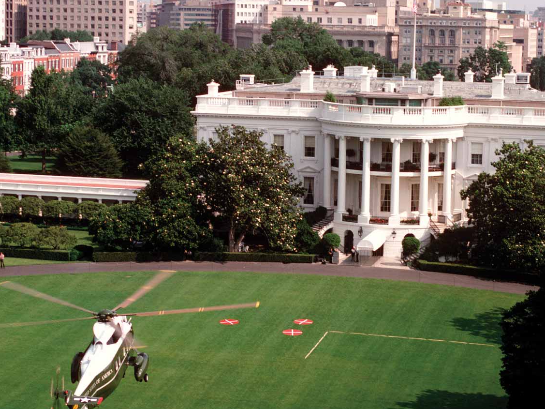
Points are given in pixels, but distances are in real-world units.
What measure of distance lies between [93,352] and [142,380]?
4.08m

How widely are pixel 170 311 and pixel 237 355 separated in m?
19.3

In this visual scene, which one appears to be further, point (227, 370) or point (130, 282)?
point (130, 282)

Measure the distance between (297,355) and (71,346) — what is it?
12.0 meters

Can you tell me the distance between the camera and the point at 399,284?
77614 millimetres

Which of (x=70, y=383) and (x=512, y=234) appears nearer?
(x=70, y=383)

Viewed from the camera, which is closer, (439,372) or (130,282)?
(439,372)

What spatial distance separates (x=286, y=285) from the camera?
76.8 m

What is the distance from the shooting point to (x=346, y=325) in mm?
67570

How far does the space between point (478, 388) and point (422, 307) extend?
1503 centimetres

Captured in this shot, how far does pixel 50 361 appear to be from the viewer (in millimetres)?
60548

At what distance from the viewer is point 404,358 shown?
202 ft

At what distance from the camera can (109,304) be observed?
70.2m

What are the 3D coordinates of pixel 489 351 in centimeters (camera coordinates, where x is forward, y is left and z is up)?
(6296, -1155, -781)

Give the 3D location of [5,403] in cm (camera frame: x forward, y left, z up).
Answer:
(5464, 1228, -913)

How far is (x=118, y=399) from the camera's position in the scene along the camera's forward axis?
2187 inches

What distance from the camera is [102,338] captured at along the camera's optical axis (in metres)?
41.3

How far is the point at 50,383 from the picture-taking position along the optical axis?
57388mm

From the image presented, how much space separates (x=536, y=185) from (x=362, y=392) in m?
25.5

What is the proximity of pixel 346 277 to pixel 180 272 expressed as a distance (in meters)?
11.1

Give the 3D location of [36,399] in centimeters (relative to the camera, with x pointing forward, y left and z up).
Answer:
(5527, 1099, -906)
